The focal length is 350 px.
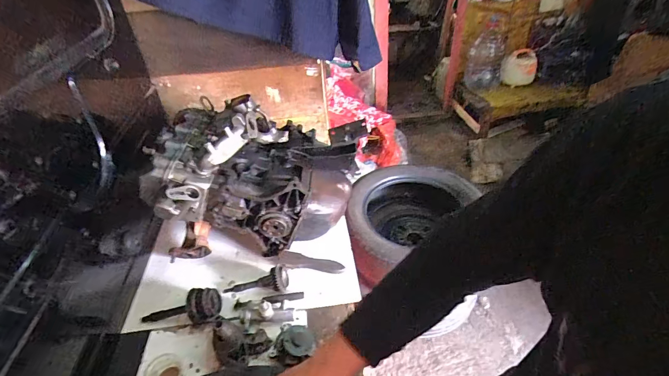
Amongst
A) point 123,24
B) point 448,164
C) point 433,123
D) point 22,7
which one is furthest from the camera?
point 433,123

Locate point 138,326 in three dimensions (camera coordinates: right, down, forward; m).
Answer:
(-0.458, 0.326, 0.828)

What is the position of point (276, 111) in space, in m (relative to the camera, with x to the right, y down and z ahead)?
(-0.192, -0.256, 1.178)

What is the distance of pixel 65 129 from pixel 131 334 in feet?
1.576

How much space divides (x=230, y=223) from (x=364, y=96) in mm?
1958

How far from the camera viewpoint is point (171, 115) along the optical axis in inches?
44.09

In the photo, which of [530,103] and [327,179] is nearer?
[327,179]

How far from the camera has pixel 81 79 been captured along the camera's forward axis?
2.954 feet

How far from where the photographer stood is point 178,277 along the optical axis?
3.025 feet

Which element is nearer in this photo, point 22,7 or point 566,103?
point 22,7

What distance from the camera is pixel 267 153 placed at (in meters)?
0.943

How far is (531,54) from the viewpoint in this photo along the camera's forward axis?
221.6 cm

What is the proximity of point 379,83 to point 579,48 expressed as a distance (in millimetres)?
1282

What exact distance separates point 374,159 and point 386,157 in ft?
0.251

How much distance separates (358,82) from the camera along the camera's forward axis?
2.566m

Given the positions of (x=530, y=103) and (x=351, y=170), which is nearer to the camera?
(x=351, y=170)

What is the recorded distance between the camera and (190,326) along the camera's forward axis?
82.1 cm

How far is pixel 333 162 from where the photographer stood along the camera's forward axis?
910mm

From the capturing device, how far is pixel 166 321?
830mm

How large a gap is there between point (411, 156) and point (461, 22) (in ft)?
3.124

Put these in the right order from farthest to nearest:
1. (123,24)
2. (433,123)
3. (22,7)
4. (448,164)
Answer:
(433,123), (448,164), (123,24), (22,7)

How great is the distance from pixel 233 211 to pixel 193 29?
0.519 m

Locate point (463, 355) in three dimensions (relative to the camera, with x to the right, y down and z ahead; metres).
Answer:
(0.499, 0.651, 1.372)
